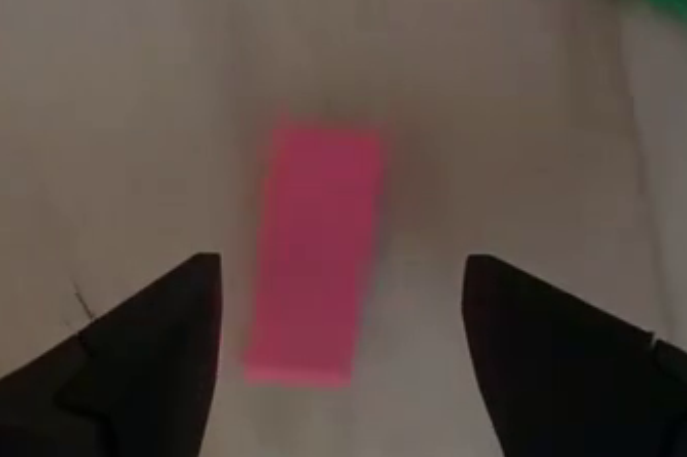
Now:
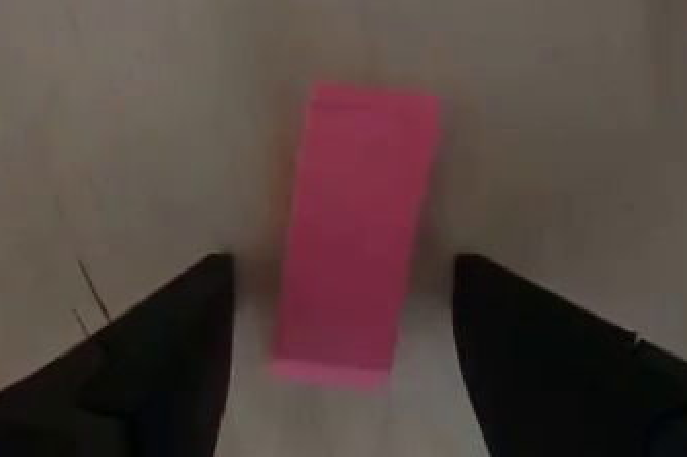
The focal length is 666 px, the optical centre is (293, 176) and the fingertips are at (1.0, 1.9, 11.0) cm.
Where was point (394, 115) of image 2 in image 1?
[348, 147]
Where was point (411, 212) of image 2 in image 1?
[365, 226]
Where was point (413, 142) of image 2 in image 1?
[365, 168]
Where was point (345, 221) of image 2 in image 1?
[307, 235]
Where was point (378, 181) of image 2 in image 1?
[336, 201]
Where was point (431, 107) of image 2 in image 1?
[380, 140]
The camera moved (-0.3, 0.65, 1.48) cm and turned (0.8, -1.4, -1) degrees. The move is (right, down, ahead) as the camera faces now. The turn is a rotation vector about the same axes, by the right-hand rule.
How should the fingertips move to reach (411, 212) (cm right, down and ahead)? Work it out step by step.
Same point in image 1: (365, 226)
Lens distortion: small
Without the rotation = (365, 226) rotated by (-0.8, 1.4, 1) degrees = (381, 237)
Parallax in x = 381 - 411 = -30 px
Pixels from centre = 381 - 293 = 88 px
Depth = (focal length * move right - pixels from centre * move ahead) / parallax = (666 * (-0.3) - 88 * 1.48) / (-30) = (-199.8 - 130.24) / (-30) = -330.04 / (-30) = 11.0 cm
Right of the camera = (x - centre x) * depth / focal length = (411 - 293) * 11.0 / 666 = 1.9 cm
Down from the camera = (y - centre y) * depth / focal length = (212 - 176) * 11.0 / 666 = 0.6 cm
From the fingertips = (right, down, depth) - fingertips = (1.9, 0.6, 11.0) - (1.0, 1.9, 11.0) = (0.9, -1.3, 0.0) cm
If I closed now, would that point be between the fingertips? maybe
